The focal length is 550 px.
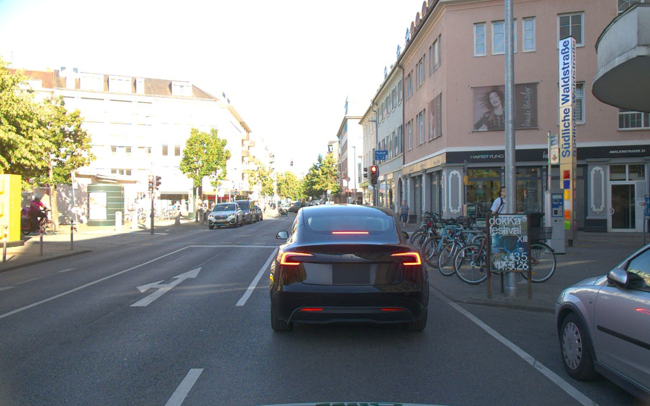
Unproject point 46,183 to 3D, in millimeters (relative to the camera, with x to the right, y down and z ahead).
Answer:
(-17247, -945, 33239)

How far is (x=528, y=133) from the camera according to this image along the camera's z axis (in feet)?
86.0

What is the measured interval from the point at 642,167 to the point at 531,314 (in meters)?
21.2

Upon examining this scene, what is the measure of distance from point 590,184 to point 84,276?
22.1 meters

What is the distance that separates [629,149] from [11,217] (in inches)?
1003

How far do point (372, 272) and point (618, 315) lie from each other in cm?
237

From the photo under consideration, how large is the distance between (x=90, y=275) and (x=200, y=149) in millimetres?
32075

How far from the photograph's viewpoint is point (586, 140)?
25.4 metres

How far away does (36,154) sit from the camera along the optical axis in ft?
71.3

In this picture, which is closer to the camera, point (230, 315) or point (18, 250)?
point (230, 315)

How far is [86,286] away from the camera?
10246 mm

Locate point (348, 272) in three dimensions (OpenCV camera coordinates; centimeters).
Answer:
(19, 73, 575)

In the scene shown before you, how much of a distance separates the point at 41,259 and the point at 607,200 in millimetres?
23092

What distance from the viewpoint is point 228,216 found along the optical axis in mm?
34329

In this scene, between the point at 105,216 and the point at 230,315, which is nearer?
the point at 230,315

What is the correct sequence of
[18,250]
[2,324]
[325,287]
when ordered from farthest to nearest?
[18,250] → [2,324] → [325,287]

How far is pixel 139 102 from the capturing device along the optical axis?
262 ft

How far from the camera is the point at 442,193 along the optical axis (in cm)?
3023

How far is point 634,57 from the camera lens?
29.1 ft

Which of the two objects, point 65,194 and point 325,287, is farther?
point 65,194

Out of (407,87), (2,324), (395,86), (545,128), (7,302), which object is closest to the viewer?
(2,324)

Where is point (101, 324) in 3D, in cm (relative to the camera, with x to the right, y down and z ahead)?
(-288, 149, 687)

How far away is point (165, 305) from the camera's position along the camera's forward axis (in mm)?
8045
